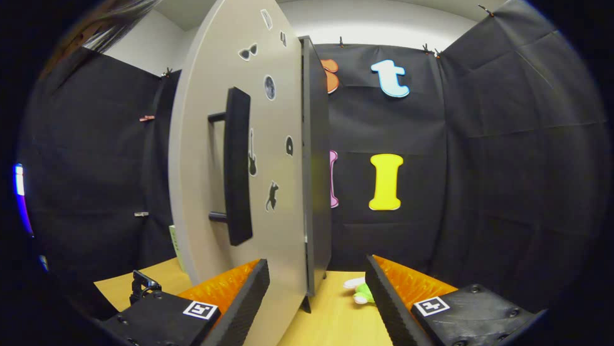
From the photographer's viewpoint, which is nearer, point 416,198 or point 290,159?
point 290,159

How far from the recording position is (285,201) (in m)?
0.35

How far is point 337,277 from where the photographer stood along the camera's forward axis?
0.75 meters

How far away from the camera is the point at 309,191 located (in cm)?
45.0

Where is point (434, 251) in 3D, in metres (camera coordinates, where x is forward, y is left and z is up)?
(0.875, -0.696, -0.497)

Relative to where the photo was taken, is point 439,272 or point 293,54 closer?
point 293,54

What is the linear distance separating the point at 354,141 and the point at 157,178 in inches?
45.28

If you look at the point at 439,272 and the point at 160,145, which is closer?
the point at 439,272

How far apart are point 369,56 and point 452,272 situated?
4.544 ft

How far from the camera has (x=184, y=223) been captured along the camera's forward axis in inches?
5.16

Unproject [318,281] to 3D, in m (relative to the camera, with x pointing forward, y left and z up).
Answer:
(0.505, -0.031, -0.353)

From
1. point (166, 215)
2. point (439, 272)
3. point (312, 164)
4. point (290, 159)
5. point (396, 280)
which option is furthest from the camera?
point (166, 215)

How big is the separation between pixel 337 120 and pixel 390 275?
35.55 inches

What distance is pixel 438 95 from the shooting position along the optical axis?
33.17 inches

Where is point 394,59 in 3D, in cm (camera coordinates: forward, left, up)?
(87.8, -47.8, 70.9)

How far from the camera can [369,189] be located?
929mm

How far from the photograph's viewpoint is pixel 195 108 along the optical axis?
142 millimetres

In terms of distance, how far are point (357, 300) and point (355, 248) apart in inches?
17.78

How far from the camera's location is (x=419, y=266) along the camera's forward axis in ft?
2.91

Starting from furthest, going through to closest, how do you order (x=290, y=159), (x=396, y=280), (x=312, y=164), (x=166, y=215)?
(x=166, y=215) > (x=312, y=164) > (x=290, y=159) > (x=396, y=280)

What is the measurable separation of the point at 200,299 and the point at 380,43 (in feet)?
4.39

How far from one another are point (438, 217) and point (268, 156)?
3.238ft

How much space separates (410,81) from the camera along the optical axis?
0.87 m
